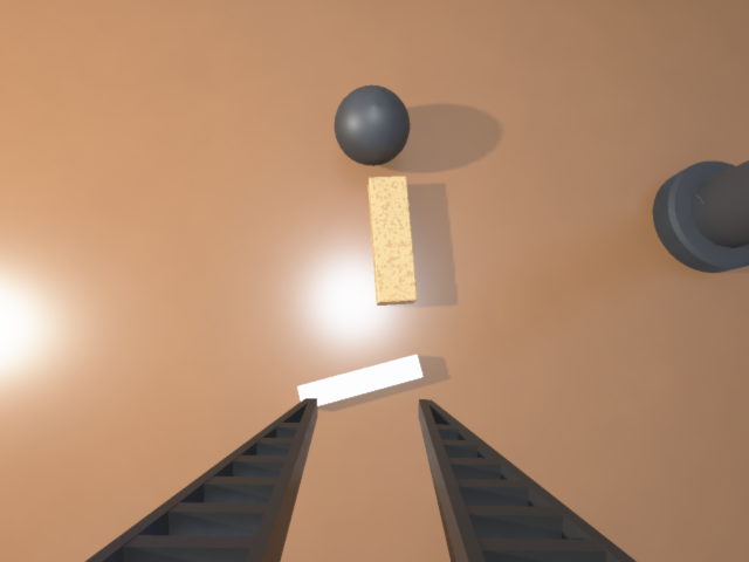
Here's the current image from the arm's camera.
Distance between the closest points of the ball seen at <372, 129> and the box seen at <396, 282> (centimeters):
0.9
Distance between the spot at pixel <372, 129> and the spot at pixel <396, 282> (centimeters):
10.8
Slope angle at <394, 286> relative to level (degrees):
0
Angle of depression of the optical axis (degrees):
79
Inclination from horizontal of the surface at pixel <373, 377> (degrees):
0
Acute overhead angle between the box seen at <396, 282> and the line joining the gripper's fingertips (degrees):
85
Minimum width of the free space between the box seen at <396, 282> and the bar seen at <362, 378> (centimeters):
3.8
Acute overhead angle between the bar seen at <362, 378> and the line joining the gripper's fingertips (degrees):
15
